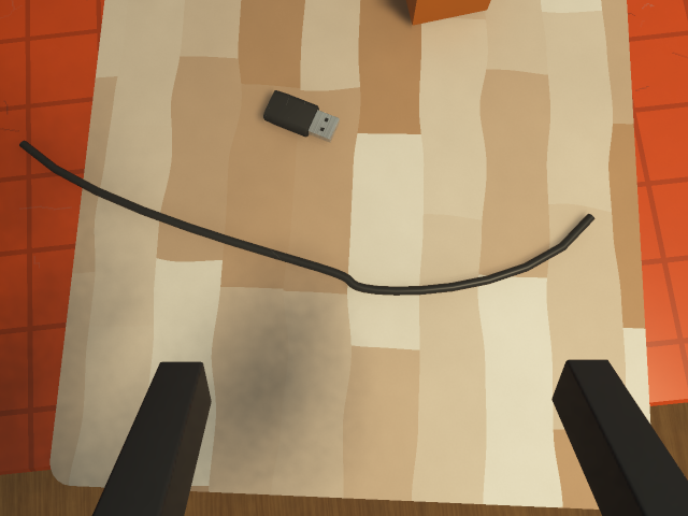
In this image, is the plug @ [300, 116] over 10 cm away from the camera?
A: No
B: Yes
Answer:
B
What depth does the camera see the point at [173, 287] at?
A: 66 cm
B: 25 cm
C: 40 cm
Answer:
B
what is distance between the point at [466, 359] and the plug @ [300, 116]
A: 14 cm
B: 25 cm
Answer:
A
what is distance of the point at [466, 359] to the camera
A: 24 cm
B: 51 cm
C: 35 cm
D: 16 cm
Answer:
A
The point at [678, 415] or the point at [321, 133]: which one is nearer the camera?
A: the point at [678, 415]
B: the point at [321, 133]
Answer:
B
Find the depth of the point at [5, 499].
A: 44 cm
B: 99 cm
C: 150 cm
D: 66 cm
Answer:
B
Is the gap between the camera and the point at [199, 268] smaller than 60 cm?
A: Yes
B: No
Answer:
A
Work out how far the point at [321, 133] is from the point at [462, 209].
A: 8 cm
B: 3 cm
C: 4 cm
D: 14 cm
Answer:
A
